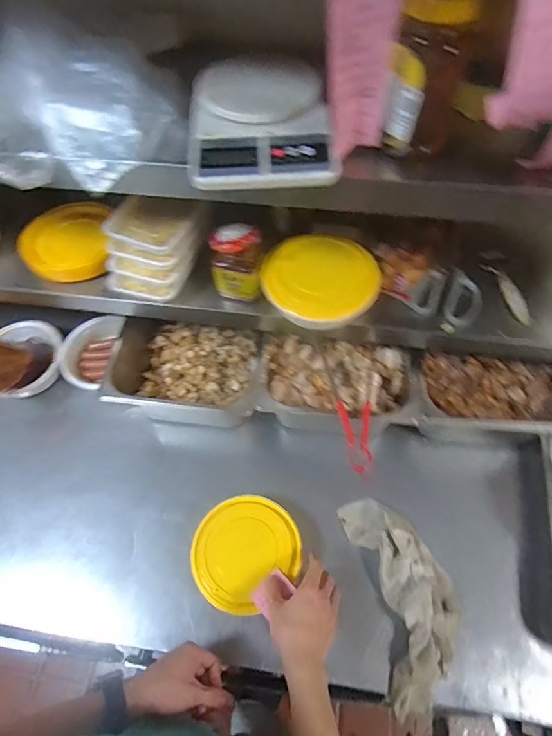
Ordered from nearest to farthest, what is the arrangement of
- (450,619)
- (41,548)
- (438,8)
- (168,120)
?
(438,8) < (168,120) < (450,619) < (41,548)

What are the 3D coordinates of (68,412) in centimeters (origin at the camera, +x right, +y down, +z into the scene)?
(-42.8, 9.2, 87.9)

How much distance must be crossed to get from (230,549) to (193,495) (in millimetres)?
157

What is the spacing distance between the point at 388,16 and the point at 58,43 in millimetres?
382

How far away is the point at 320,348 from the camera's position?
77.6 centimetres

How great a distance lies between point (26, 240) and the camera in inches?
28.69

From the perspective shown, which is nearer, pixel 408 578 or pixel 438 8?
pixel 438 8

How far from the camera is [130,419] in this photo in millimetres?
861

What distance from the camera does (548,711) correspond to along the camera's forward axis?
1.977 feet

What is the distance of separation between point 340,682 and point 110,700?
321 mm

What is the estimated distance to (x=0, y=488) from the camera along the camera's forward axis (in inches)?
31.49

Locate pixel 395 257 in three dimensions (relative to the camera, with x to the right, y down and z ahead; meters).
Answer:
(0.198, -0.182, 0.704)

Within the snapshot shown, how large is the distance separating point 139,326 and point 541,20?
2.501 ft

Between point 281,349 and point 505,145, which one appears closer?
point 505,145

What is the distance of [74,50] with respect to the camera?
490mm

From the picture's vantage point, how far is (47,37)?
0.496m

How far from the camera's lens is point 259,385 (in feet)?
2.349

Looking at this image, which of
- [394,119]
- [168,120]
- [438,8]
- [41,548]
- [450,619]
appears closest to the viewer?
[438,8]

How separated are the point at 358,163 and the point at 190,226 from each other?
10.42 inches

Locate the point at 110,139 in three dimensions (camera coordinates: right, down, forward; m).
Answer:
(-0.186, -0.258, 0.480)

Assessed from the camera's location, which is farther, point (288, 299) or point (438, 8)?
point (288, 299)

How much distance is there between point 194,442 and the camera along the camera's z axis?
0.830 m

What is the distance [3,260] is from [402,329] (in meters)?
0.704
